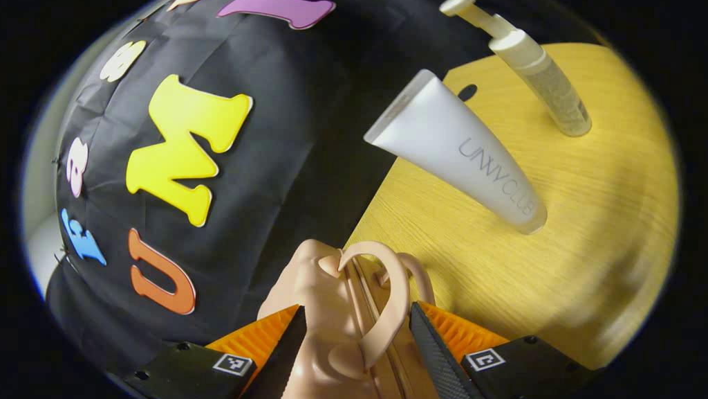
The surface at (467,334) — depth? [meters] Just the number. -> 0.081
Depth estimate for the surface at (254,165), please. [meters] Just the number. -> 0.375
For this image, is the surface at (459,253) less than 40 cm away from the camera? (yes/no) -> Yes.
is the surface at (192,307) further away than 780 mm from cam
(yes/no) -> No.
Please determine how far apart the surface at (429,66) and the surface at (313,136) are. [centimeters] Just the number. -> 30.7
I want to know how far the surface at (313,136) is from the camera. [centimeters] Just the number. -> 37.5
